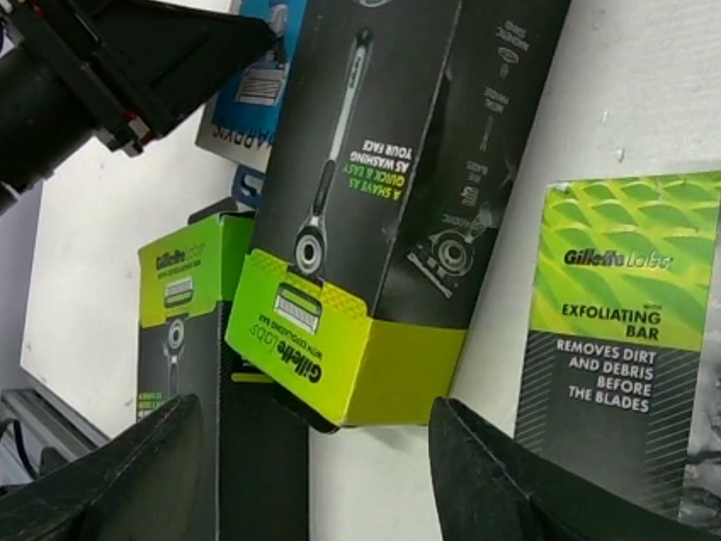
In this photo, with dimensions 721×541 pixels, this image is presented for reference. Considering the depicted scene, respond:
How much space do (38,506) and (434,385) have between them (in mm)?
203

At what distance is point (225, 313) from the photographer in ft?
1.06

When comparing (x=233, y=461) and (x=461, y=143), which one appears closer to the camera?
(x=461, y=143)

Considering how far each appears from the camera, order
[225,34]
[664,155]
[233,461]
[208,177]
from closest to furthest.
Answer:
[664,155]
[233,461]
[225,34]
[208,177]

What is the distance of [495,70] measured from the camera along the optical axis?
0.24 meters

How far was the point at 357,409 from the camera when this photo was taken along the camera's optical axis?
0.814 feet

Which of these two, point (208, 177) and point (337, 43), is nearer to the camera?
point (337, 43)

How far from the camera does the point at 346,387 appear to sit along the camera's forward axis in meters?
0.25

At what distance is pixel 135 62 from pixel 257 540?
0.24 m

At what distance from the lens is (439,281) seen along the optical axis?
0.26 metres

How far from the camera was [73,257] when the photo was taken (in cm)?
65.0

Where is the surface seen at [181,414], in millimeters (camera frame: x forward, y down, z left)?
(126, 28, 35)

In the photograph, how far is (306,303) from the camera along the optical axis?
0.27 metres

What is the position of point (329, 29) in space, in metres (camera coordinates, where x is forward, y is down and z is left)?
(0.284, -0.100, 0.013)

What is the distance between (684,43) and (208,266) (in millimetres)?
223

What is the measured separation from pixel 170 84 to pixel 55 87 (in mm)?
55

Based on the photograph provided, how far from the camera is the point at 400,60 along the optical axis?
24.9cm

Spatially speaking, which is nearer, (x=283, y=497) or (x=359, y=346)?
(x=359, y=346)

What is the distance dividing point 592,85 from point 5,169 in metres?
0.27

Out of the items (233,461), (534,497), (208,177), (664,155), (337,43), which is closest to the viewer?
(534,497)

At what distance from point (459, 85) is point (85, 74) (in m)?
0.18

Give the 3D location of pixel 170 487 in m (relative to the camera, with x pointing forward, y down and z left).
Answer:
(0.116, 0.039, 0.034)

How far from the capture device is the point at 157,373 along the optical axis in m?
0.36
